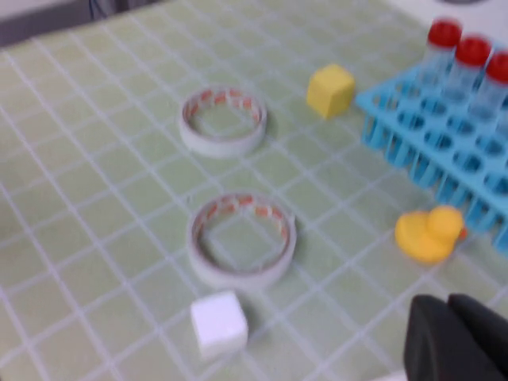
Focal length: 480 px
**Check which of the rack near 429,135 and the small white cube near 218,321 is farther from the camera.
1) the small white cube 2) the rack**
2

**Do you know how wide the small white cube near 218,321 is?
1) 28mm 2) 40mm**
2

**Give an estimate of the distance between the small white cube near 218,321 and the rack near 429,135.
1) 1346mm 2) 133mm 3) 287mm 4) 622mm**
3

